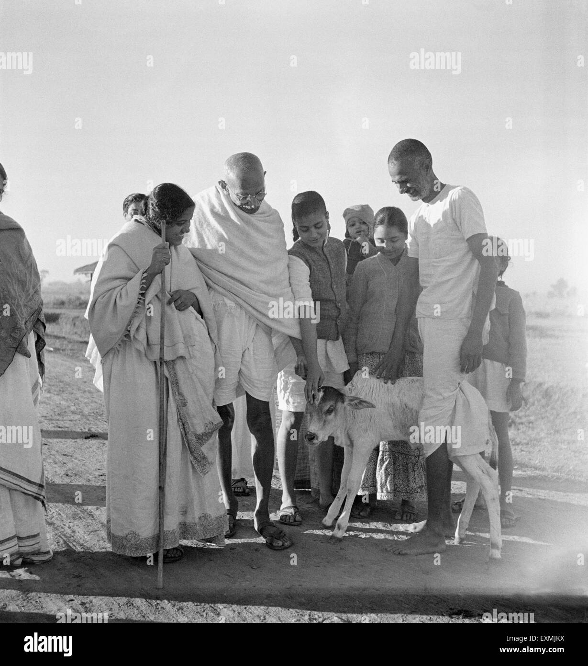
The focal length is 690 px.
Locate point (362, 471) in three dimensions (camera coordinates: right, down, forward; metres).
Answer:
(0.50, 0.99, 4.98)

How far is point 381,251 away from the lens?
5441 mm

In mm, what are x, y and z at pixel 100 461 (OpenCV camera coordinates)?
(-2004, 1323, 7164)

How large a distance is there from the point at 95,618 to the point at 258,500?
158 centimetres

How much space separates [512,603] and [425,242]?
2.35m

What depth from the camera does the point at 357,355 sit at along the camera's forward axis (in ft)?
18.0

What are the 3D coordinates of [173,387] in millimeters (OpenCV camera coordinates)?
(-773, 350, 4461)

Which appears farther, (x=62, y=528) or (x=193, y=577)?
(x=62, y=528)

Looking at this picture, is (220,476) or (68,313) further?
(68,313)

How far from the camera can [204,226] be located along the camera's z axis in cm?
493

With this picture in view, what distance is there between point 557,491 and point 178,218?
424 cm

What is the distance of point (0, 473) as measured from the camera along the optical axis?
14.0 feet

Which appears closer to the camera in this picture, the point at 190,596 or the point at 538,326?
the point at 190,596

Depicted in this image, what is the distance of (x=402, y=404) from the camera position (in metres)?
4.94

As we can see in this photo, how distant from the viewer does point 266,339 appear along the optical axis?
4980 mm

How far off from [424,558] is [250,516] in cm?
155

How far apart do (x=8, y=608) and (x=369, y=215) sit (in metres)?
4.39

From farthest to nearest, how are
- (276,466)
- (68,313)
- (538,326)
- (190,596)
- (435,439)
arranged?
(68,313)
(538,326)
(276,466)
(435,439)
(190,596)

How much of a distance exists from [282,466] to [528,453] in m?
3.98

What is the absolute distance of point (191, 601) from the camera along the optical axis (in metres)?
3.85

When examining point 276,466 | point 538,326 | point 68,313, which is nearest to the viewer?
point 276,466

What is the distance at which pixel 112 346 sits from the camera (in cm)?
435

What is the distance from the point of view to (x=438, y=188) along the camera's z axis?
473 centimetres
